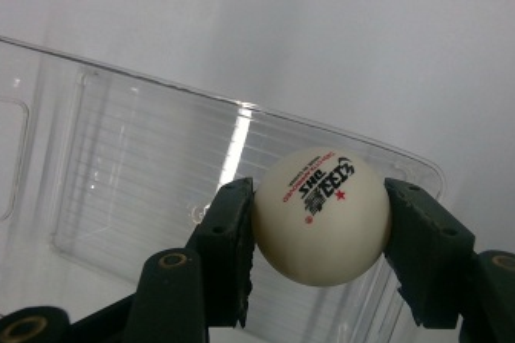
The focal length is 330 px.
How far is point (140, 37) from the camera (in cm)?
24.2
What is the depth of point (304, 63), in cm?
21.9
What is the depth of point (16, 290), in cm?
29.4
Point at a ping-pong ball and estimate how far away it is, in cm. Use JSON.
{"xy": [322, 215], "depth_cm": 7.1}
